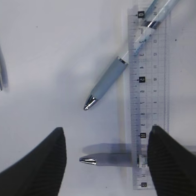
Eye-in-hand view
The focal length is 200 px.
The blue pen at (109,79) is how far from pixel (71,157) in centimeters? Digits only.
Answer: 8.9
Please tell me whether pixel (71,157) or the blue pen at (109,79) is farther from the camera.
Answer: pixel (71,157)
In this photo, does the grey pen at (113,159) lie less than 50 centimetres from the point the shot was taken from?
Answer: Yes
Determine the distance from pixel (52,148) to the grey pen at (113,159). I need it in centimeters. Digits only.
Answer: 10.7
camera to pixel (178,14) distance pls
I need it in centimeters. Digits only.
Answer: 15.8
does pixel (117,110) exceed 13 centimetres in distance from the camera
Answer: Yes
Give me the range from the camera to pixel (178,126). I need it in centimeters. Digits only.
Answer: 18.4
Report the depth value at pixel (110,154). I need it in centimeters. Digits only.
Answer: 19.3
